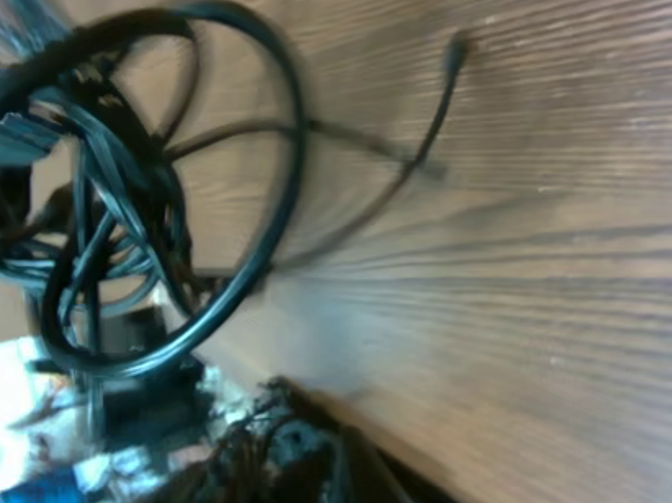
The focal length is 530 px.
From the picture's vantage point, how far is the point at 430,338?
333mm

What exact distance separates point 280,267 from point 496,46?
11.25 inches

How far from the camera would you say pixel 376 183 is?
340mm

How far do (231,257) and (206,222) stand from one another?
6.7 cm

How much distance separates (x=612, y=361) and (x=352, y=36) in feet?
0.75

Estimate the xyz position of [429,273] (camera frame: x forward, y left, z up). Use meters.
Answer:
(0.320, -0.055, -0.013)

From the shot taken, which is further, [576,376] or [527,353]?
[527,353]

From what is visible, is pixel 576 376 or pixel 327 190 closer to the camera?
pixel 576 376

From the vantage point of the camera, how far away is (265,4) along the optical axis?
1.311 ft

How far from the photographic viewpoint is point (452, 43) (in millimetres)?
267

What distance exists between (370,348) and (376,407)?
0.156 ft

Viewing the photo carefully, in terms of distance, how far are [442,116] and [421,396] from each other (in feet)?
0.59

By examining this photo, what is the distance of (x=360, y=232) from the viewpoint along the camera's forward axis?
36.8 centimetres

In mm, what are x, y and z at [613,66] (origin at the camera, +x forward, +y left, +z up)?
(208, -106, 71)

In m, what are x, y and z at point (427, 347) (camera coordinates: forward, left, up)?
(0.338, -0.057, -0.060)

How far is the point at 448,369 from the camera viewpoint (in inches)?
12.79

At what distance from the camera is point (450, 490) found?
0.35m

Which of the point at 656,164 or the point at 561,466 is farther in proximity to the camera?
the point at 561,466

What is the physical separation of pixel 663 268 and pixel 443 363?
146mm

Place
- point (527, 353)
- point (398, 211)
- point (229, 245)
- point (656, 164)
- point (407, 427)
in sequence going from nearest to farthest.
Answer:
point (656, 164) < point (527, 353) < point (398, 211) < point (407, 427) < point (229, 245)

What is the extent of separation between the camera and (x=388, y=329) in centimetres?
36.6

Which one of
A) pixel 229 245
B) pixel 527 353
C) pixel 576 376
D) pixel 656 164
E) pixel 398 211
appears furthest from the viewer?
pixel 229 245

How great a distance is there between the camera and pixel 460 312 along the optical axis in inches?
12.05
